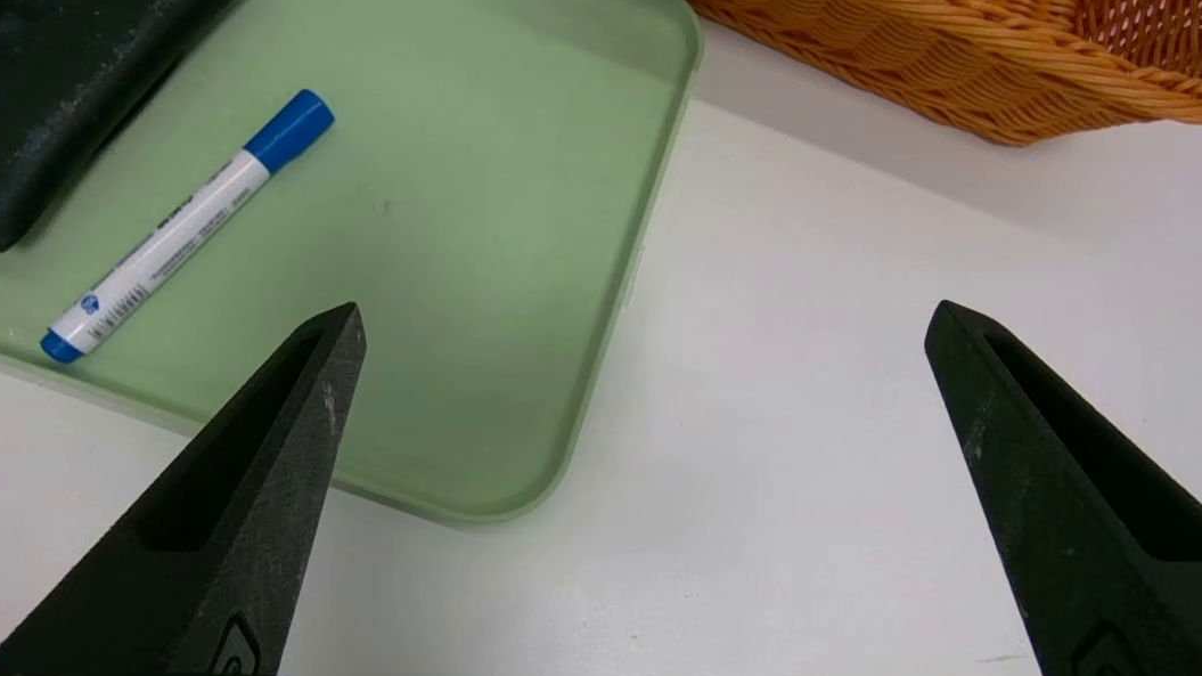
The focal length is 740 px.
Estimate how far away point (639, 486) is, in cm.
29.8
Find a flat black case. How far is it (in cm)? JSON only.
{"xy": [26, 81], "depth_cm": 27.1}
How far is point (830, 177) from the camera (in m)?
0.352
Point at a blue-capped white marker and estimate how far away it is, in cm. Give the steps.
Location: (185, 222)
Opposite edges: (51, 358), (324, 101)
Apparent size = √((324 - 51)² + (358 - 101)²) = 375 px
True size ≈ 14.4 cm
Depth = focal length × true size / apparent size = 740 × 14.4 / 375 = 28.4 cm
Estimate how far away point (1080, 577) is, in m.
0.079
